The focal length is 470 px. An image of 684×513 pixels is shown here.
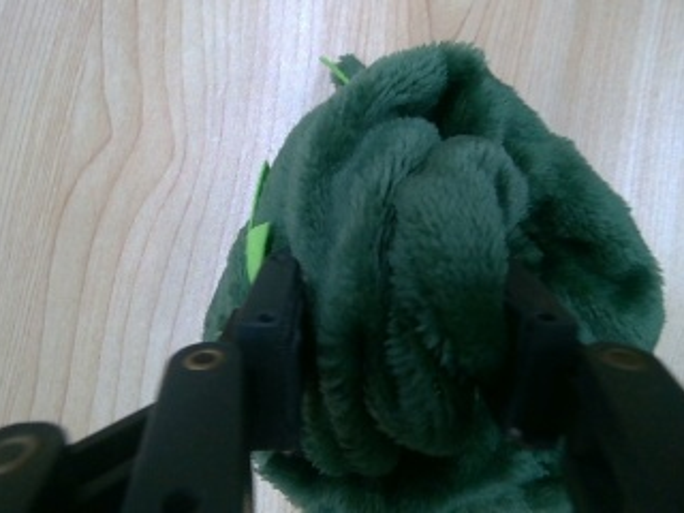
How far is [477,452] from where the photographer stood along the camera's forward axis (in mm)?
84

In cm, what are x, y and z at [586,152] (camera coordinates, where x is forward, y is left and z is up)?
(17.1, -9.0, 3.8)

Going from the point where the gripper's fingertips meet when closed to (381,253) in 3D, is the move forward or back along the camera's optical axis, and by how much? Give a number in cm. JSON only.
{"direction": "back", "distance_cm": 3.6}

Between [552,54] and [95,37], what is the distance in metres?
0.17

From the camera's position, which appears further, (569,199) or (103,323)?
(103,323)

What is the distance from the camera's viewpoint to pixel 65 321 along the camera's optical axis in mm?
168

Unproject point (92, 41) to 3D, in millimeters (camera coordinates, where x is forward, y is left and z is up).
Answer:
(171, 93, 80)

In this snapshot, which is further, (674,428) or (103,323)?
(103,323)

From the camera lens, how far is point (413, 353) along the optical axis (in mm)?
77

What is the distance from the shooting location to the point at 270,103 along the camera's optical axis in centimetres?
17.1

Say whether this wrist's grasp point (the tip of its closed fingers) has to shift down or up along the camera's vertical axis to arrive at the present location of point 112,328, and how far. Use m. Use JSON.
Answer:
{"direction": "down", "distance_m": 0.019}

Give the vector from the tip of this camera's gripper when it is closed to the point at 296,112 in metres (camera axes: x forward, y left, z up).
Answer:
(0.057, 0.026, 0.061)

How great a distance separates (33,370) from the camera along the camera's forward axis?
168 millimetres

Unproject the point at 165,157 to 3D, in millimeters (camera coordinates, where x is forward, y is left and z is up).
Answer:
(170, 65, 37)

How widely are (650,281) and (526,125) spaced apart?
4.0cm

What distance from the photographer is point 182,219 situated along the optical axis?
17.0 cm

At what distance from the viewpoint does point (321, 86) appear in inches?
6.74

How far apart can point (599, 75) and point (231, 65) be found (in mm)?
136

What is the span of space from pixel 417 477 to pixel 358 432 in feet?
0.05

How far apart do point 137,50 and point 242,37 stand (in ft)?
0.13

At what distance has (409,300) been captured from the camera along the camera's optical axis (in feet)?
0.25

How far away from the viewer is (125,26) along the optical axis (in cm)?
17.1

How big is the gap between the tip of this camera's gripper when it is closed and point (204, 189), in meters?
0.09

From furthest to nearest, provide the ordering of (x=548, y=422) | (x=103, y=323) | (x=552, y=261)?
(x=103, y=323), (x=552, y=261), (x=548, y=422)

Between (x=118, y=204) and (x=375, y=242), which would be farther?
(x=118, y=204)

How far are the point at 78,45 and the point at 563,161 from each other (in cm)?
17.3

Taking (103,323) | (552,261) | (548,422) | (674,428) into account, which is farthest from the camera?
(103,323)
